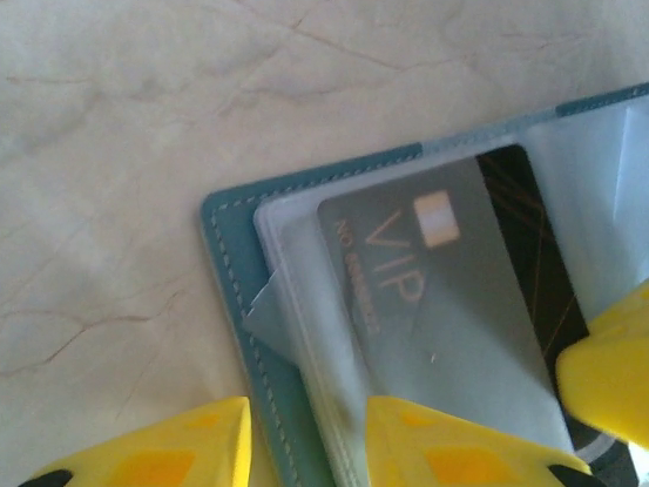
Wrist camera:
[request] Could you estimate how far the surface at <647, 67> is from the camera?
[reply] 157 mm
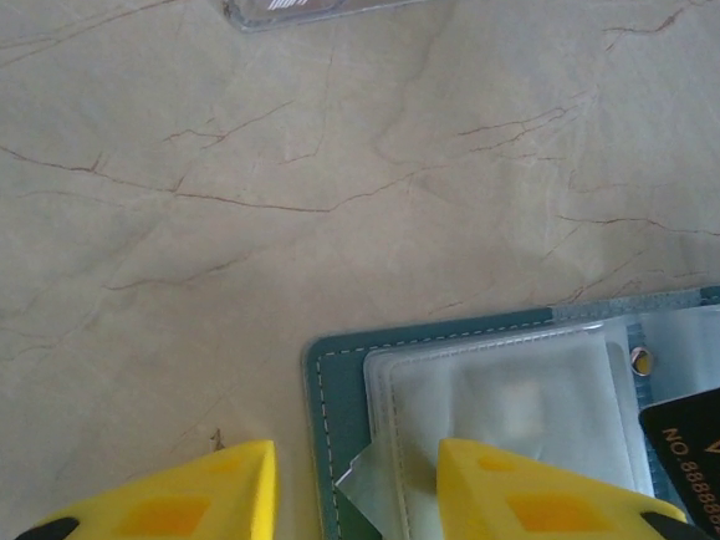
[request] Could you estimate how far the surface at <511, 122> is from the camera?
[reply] 117 mm
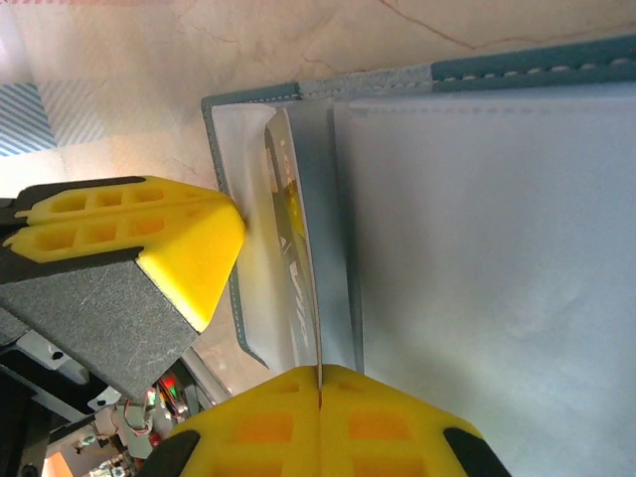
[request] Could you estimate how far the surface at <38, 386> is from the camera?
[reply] 117 mm
